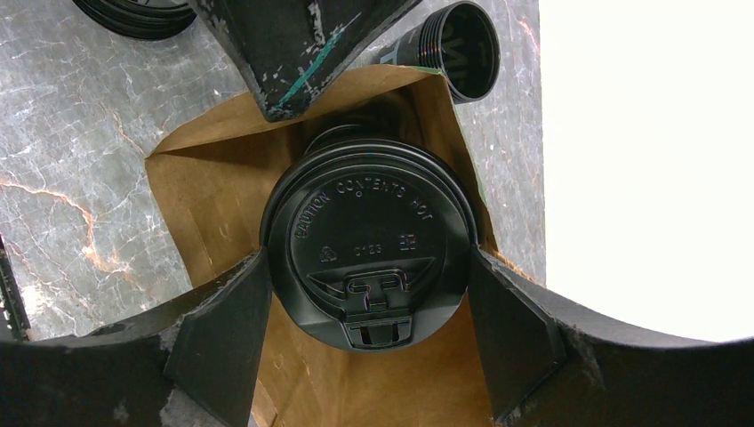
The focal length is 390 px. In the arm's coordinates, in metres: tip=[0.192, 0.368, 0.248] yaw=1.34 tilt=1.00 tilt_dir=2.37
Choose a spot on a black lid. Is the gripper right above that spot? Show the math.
Black lid: pixel (370, 229)
Spot straight below the gripper: (371, 258)
Error right in the picture ≈ -0.005 m
Error up in the picture ≈ 0.012 m
Picture right, in the arm's axes = (cos(yaw), sin(yaw)) = (cos(1.34), sin(1.34)) = (0.229, 0.973)
Picture up, in the arm's axes = (-sin(yaw), cos(yaw)) = (-0.973, 0.229)
Move = error right * picture right + error up * picture up = -0.005 * (0.229, 0.973) + 0.012 * (-0.973, 0.229) = (-0.013, -0.002) m
New position = tip + move = (0.192, 0.368) + (-0.013, -0.002) = (0.179, 0.366) m
Distance to move = sqrt((-0.013)^2 + (-0.002)^2) = 0.013 m
Lined up (within 0.02 m)? 0.013 < 0.02, so yes
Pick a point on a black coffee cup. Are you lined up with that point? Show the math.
Black coffee cup: pixel (451, 44)
Spot straight below the gripper: (371, 258)
Error right in the picture ≈ 0.220 m
Error up in the picture ≈ 0.169 m
Picture right, in the arm's axes = (cos(yaw), sin(yaw)) = (cos(1.34), sin(1.34)) = (0.229, 0.973)
Picture up, in the arm's axes = (-sin(yaw), cos(yaw)) = (-0.973, 0.229)
Move = error right * picture right + error up * picture up = 0.220 * (0.229, 0.973) + 0.169 * (-0.973, 0.229) = (-0.114, 0.253) m
New position = tip + move = (0.192, 0.368) + (-0.114, 0.253) = (0.078, 0.621) m
Distance to move = sqrt((-0.114)^2 + 0.253^2) = 0.277 m
Lined up (within 0.02 m)? 0.277 >= 0.02, so no
